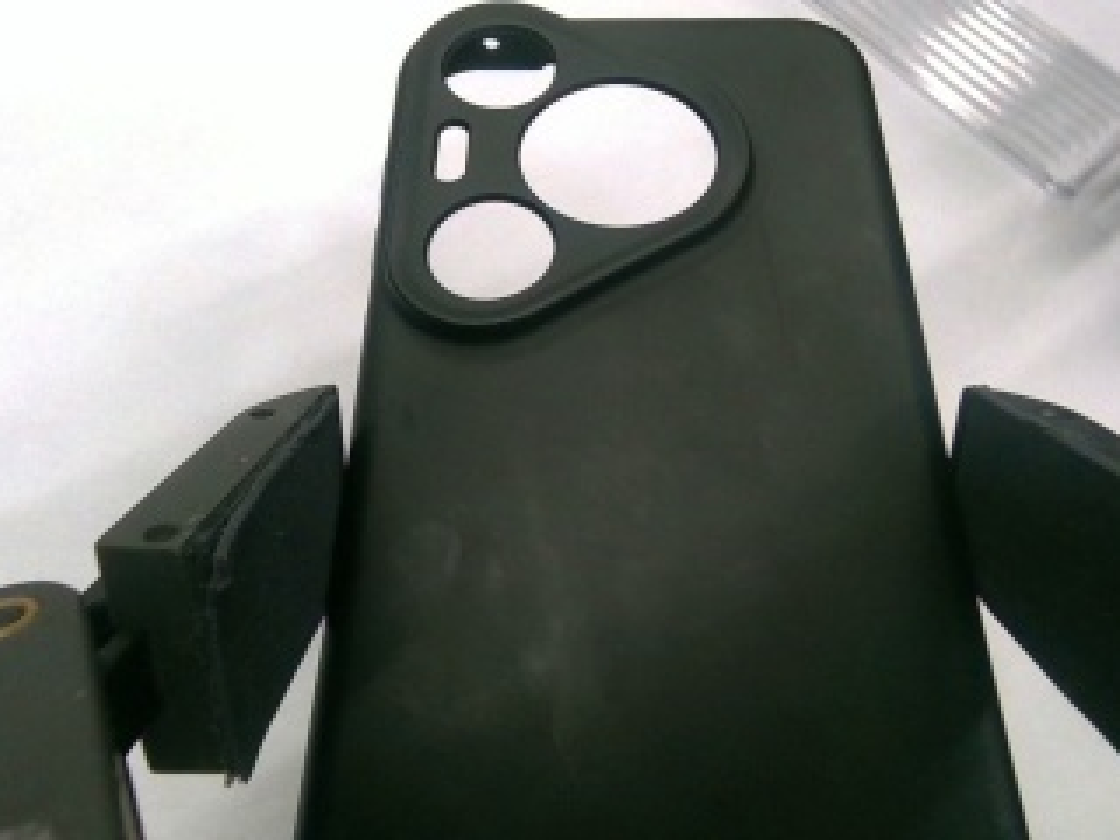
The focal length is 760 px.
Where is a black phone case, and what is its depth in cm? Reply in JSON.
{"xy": [656, 638], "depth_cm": 8.5}
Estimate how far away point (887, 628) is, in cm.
8.4
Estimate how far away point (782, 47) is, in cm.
11.6
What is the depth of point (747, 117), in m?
0.110
